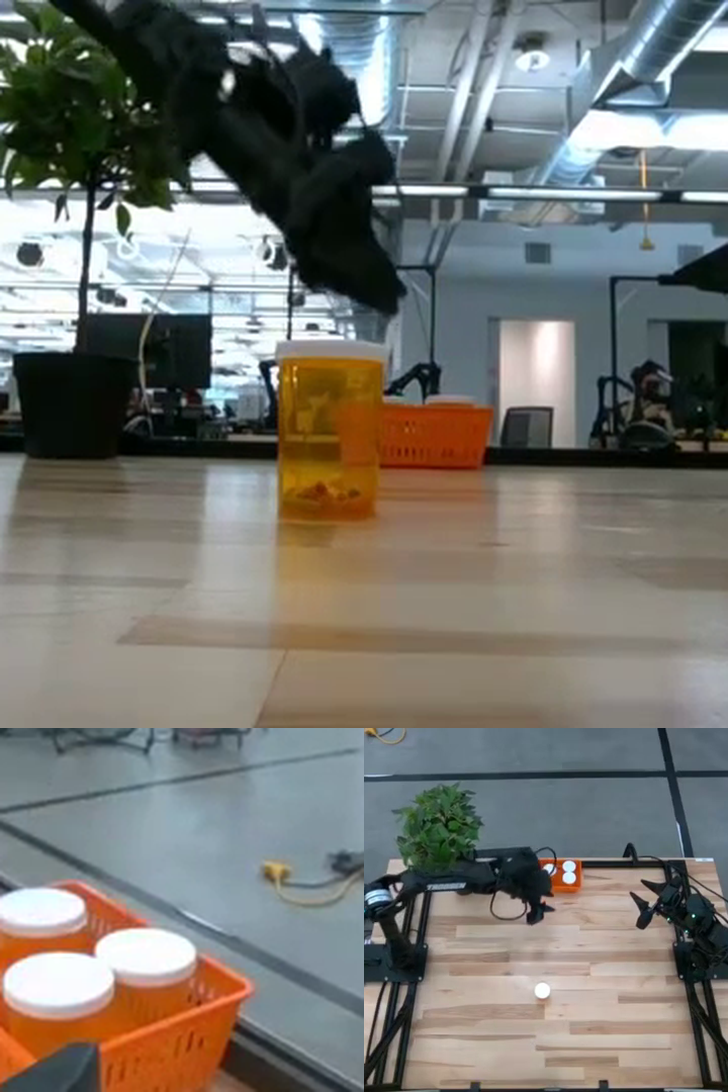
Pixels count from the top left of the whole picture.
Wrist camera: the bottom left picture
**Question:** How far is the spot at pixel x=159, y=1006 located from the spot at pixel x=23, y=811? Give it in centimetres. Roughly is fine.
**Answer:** around 325 cm

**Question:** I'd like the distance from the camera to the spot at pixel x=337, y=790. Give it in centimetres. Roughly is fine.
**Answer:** around 396 cm

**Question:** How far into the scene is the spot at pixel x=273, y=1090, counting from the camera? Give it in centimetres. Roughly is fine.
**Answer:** around 38 cm

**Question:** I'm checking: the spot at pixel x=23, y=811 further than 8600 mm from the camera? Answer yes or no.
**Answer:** no

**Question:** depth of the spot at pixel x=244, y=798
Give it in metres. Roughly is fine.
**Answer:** around 3.82 m

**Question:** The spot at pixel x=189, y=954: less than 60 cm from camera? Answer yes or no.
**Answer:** yes

